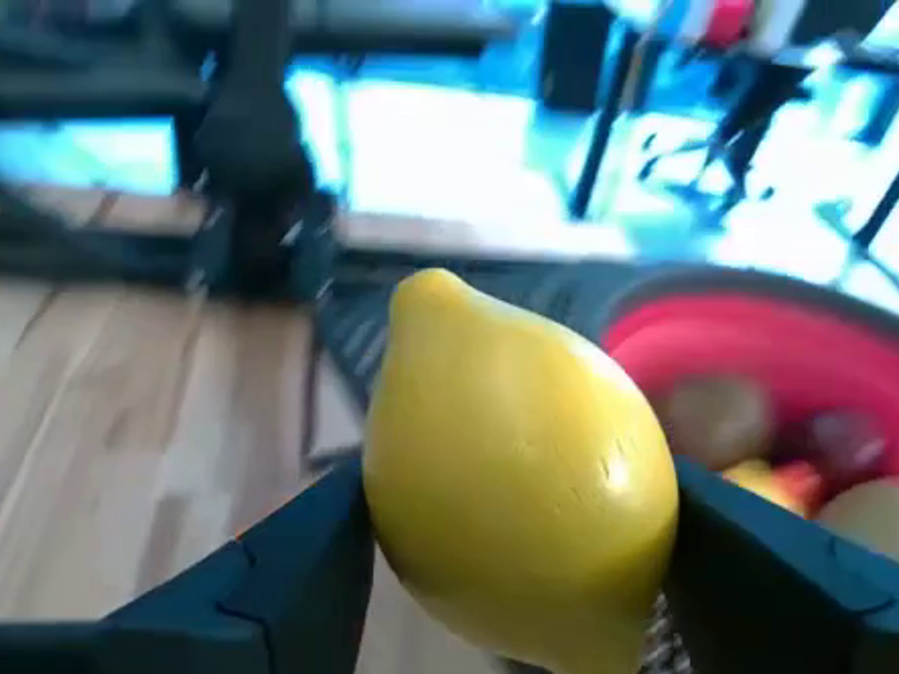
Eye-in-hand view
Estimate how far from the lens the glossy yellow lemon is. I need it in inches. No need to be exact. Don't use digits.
three inches

